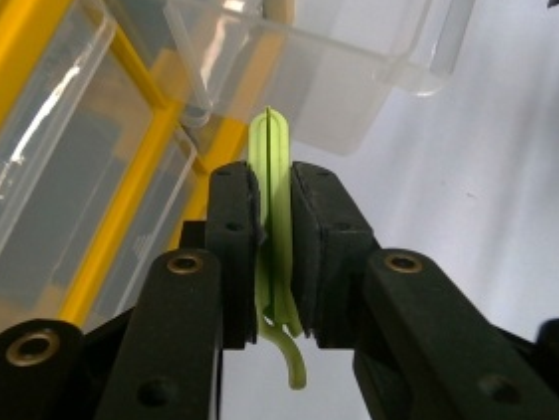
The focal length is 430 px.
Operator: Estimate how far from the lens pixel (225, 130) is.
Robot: About 29.2 centimetres from the camera.
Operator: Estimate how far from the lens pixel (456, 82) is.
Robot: About 32.0 centimetres from the camera.
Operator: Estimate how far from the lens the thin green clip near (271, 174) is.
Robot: About 9.9 centimetres from the camera.
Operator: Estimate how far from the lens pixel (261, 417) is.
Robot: About 27.4 centimetres from the camera.
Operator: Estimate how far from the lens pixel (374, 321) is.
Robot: About 7.7 centimetres from the camera.
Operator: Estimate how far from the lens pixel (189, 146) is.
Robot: About 21.3 centimetres from the camera.
